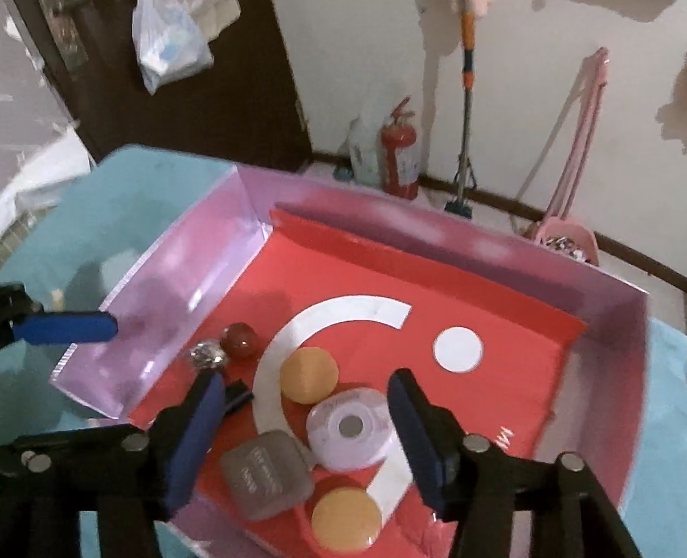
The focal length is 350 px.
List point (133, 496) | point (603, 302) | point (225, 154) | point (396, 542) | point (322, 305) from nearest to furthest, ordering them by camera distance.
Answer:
point (133, 496)
point (396, 542)
point (603, 302)
point (322, 305)
point (225, 154)

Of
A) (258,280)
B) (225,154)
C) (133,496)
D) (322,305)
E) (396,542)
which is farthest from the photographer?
(225,154)

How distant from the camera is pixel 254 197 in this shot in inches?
11.17

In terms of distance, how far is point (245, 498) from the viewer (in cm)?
16.4

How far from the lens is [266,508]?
6.31 inches

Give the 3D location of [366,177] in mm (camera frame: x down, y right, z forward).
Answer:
(-410, 96, 1373)

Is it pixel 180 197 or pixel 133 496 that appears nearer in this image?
pixel 133 496

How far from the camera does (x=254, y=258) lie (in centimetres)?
29.0

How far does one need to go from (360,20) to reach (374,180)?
638 mm

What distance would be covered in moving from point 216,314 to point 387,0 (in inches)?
41.59

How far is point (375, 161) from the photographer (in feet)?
4.217

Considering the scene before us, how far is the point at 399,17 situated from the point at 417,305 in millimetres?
1020

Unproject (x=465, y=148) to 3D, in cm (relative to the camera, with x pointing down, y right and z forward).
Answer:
(-38.3, 36.6, 94.0)

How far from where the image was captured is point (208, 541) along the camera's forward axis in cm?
13.9

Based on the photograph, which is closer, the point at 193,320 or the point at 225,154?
the point at 193,320

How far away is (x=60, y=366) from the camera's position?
0.171 m

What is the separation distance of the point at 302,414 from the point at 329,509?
0.067m

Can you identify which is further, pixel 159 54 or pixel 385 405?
pixel 159 54

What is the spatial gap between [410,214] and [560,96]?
0.970m

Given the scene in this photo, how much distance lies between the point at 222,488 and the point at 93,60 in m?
0.890

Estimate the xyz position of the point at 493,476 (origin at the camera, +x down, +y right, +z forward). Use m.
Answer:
(0.044, 0.036, 0.065)

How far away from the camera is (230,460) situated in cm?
17.7

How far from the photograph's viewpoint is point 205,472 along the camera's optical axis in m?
0.190
